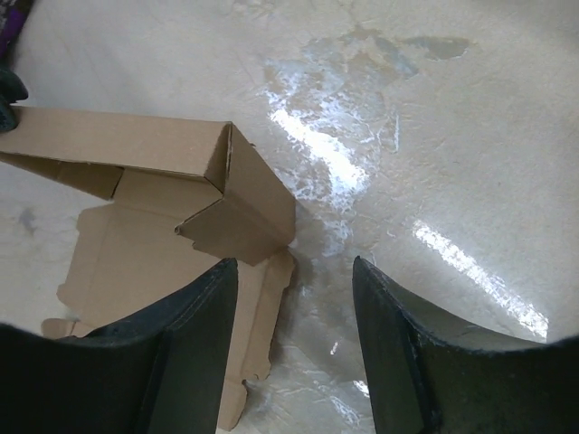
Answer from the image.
Q1. So is the spot at pixel column 526, row 256 further from the camera than 10 cm, would you say?
(a) No
(b) Yes
A1. b

Q2. Is the spot at pixel column 390, row 22 nearer to the point the photo was taken from than the spot at pixel column 53, row 26?
(a) Yes
(b) No
A2. a

Q3. Determine whether the spot at pixel column 484, row 102 or the spot at pixel column 473, row 326 is closer to the camera.
(a) the spot at pixel column 484, row 102
(b) the spot at pixel column 473, row 326
A3. b

Q4. How far does the camera sit from the spot at pixel column 13, row 256?
(a) 26.4 cm
(b) 48.3 cm
A4. a

Q5. What's the depth of the spot at pixel column 271, row 167 in this frame?
(a) 21.1 cm
(b) 32.0 cm
A5. a

